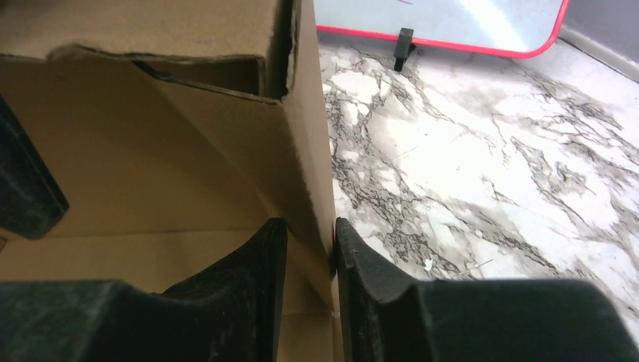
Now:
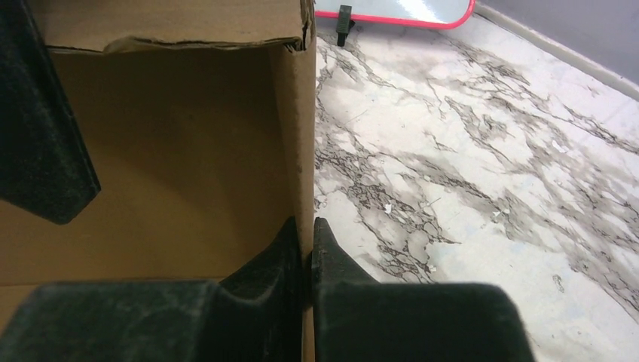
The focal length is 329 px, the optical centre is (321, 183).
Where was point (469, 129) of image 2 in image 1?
[536, 178]
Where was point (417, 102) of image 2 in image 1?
[477, 141]
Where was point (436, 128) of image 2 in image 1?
[496, 174]
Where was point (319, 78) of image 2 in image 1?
[369, 105]
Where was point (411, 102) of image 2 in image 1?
[469, 140]
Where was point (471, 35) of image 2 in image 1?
[551, 65]
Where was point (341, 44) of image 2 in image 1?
[398, 68]
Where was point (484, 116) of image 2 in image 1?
[558, 164]
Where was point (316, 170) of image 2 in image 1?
[353, 208]
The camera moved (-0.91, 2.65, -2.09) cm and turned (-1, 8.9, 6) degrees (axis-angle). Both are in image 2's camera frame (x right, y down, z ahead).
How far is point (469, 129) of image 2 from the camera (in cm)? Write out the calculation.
Match in image 1: (536, 178)
Lens distortion: small
With the camera's turn undone = (536, 178) rotated by (1, -8.9, -6) degrees = (468, 155)
Shift in y = 155 - 129 = 26 px
Pixels from centre = 155 - 183 = -28 px
Depth = (focal length * move down - pixels from centre * move ahead) / shift = (329 * 2.65 - (-28) * (-2.09)) / 26 = (871.85 - 58.52) / 26 = 813.33 / 26 = 31.3 cm
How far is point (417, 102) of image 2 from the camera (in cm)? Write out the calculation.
Match in image 1: (477, 141)
Lens distortion: small
With the camera's turn undone = (477, 141) rotated by (1, -8.9, -6) degrees = (414, 125)
Shift in y = 125 - 102 = 23 px
Pixels from centre = 125 - 183 = -58 px
Depth = (focal length * move down - pixels from centre * move ahead) / shift = (329 * 2.65 - (-58) * (-2.09)) / 23 = (871.85 - 121.22) / 23 = 750.63 / 23 = 32.6 cm
